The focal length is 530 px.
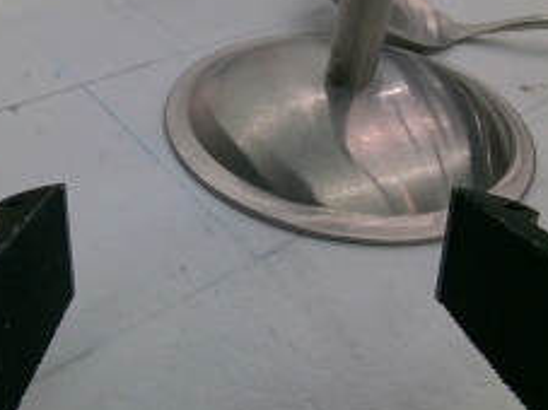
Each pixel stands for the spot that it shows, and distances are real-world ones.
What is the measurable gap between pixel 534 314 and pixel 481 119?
0.548 ft

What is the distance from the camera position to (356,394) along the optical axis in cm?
13.6

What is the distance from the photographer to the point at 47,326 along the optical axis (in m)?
0.086

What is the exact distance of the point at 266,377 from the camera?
0.446 ft

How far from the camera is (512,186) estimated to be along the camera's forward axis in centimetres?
20.0

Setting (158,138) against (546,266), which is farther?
(158,138)

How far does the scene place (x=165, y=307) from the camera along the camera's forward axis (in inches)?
5.81

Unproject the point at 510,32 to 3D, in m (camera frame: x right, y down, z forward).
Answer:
(0.130, -0.096, 0.308)

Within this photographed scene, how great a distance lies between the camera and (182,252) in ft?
0.537

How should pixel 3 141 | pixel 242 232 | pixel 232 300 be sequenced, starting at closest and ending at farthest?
pixel 232 300, pixel 242 232, pixel 3 141

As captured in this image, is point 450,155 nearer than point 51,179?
No

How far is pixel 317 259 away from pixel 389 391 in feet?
0.149

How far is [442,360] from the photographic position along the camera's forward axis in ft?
0.478

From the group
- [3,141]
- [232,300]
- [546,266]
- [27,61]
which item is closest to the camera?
[546,266]

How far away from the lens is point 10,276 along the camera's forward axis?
7.3 cm

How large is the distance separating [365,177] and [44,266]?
0.436ft

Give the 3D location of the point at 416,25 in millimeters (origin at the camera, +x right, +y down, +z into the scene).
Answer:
(74, -95, 286)

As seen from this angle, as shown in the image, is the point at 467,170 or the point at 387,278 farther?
the point at 467,170

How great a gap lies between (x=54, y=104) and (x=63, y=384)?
0.437 feet

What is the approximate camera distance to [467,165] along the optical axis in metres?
0.207

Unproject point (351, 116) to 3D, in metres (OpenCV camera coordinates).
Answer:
(0.031, -0.036, 0.219)

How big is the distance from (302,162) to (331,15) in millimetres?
146

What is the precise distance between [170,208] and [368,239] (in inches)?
2.60
